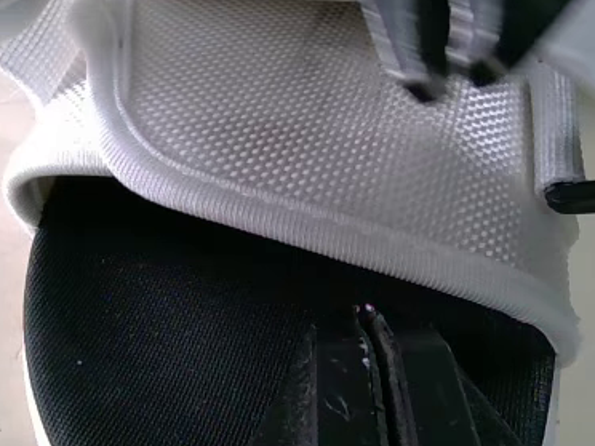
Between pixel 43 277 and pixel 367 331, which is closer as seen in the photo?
pixel 367 331

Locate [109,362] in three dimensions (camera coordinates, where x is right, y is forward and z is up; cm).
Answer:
(-3.3, 10.8, -2.4)

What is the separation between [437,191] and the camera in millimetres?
96

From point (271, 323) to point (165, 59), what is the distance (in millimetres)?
50

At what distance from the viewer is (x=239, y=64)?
0.104m

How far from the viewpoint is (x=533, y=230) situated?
9.8 cm

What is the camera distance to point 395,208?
0.093 m

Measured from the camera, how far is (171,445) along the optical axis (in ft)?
0.314

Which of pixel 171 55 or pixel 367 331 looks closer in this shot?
pixel 367 331

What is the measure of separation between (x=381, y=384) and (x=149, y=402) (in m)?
0.049

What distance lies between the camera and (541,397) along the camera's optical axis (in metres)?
0.108

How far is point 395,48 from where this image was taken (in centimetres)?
6.8

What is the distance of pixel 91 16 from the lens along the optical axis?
11.3 cm

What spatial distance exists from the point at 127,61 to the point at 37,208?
0.048m

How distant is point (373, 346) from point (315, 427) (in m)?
0.015

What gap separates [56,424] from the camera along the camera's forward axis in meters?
0.106

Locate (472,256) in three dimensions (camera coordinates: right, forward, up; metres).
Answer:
(0.024, 0.087, -0.005)

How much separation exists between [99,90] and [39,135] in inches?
0.75

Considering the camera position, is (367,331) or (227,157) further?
(227,157)

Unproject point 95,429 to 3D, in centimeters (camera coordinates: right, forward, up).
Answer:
(-3.3, 10.2, -3.4)

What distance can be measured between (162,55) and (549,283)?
3.00 inches
